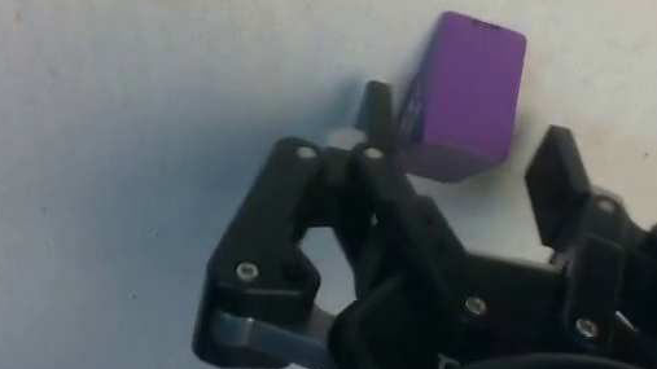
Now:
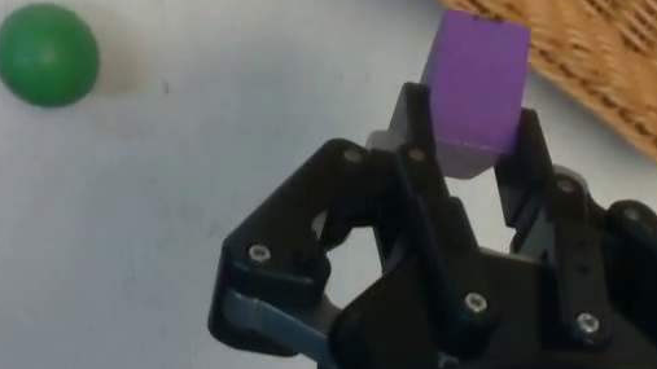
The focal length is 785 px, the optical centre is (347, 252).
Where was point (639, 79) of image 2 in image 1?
out of view
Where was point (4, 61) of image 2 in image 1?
out of view
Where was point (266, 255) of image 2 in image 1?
moved
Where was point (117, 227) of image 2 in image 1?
[143, 148]
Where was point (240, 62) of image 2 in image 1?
out of view
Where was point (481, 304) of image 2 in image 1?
moved
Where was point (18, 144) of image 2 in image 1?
out of view
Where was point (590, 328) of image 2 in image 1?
moved
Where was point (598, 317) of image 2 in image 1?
moved
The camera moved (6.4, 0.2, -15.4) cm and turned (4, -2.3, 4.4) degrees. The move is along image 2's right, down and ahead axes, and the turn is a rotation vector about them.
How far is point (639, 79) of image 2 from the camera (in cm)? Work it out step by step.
Same point in image 1: out of view, so can't triangulate
Estimated depth ≈ 35.3 cm
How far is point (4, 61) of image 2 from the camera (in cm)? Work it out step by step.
Same point in image 1: out of view, so can't triangulate
Estimated depth ≈ 33.3 cm
